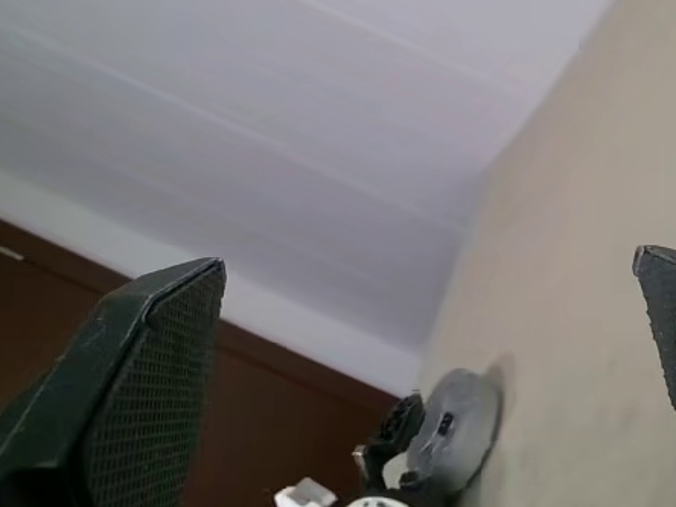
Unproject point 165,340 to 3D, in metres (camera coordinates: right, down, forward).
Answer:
(-0.022, 0.011, 0.078)

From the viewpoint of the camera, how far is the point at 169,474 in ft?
0.259

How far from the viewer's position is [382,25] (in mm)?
799

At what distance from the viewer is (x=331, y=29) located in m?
0.823

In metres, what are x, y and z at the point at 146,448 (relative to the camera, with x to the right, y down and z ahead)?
(-0.022, 0.022, 0.072)

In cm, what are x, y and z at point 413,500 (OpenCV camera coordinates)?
(5.0, 16.1, 39.9)

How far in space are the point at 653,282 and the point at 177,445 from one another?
77 mm

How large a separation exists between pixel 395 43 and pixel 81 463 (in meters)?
0.825

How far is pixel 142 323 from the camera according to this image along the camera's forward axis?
0.243ft

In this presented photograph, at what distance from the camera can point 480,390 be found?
1.451 feet

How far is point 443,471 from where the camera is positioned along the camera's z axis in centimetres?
42.2

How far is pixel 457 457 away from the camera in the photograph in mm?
420

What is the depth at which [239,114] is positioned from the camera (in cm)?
97.4

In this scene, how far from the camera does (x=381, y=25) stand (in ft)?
2.621
